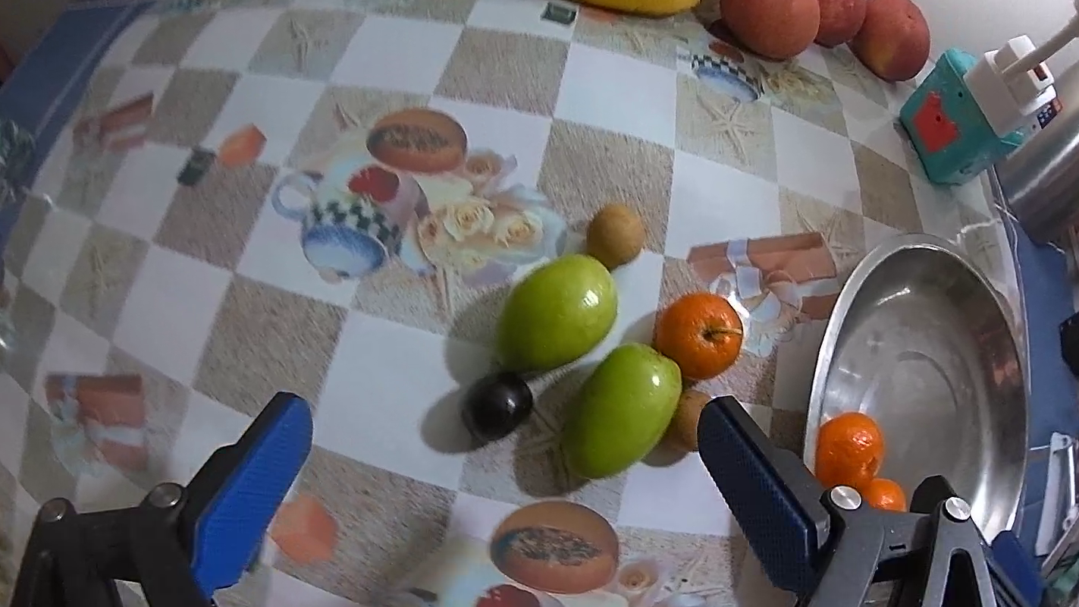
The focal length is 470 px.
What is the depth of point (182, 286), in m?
0.200
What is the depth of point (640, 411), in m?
0.154
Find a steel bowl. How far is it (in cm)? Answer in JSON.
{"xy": [899, 312], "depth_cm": 19.8}
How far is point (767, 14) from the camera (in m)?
0.236
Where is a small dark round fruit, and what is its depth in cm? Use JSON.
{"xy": [499, 401], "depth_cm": 16.3}
